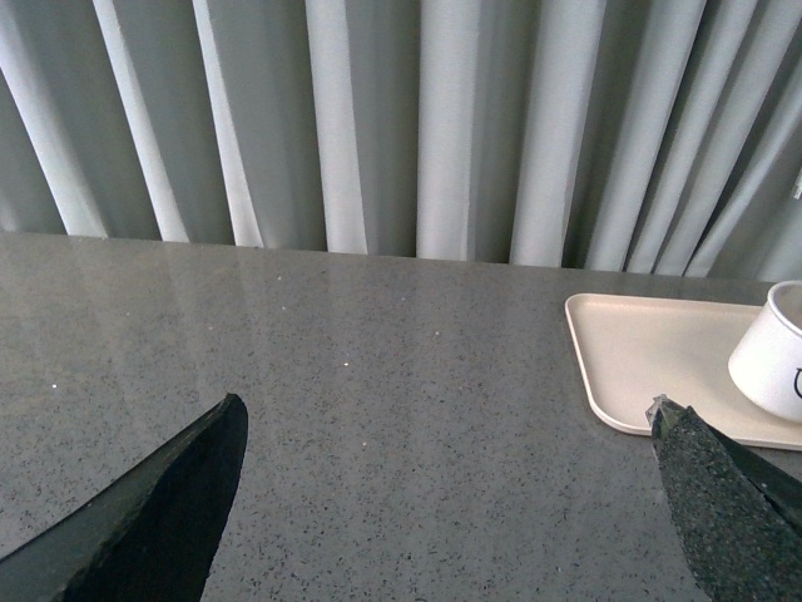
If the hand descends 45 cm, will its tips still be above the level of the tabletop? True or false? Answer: False
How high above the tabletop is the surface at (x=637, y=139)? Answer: About 18.0 cm
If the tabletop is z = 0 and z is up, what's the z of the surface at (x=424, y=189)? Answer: About 10.1 cm
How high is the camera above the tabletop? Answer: About 30.8 cm
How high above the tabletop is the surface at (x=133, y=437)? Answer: About 0.0 cm
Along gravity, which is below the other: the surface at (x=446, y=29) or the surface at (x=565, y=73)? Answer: The surface at (x=565, y=73)
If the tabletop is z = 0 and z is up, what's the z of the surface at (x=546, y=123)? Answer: About 19.3 cm
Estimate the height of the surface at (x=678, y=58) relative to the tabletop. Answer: About 26.7 cm
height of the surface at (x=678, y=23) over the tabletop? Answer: About 29.9 cm
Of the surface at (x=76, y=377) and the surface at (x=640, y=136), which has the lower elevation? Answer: The surface at (x=76, y=377)
